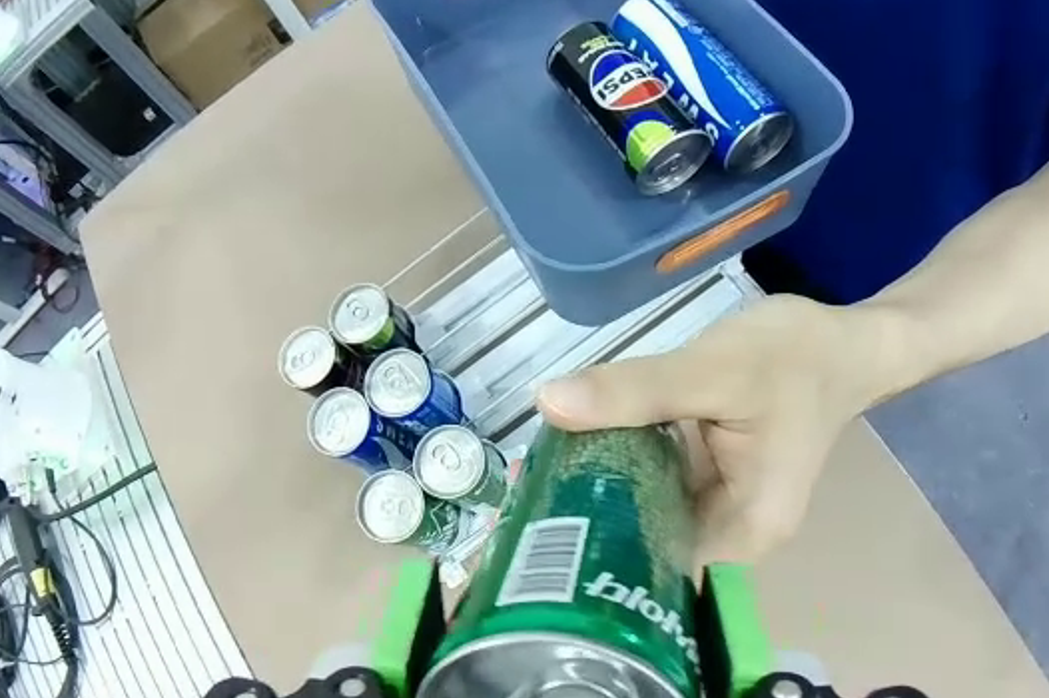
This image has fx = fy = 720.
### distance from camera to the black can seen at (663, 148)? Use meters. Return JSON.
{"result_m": 0.385}

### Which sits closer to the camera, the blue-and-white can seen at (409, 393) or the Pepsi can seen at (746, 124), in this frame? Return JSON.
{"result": "Pepsi can"}

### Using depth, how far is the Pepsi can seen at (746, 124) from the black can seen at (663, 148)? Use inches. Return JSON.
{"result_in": 2.0}

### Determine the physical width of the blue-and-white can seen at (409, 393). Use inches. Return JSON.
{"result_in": 1.9}

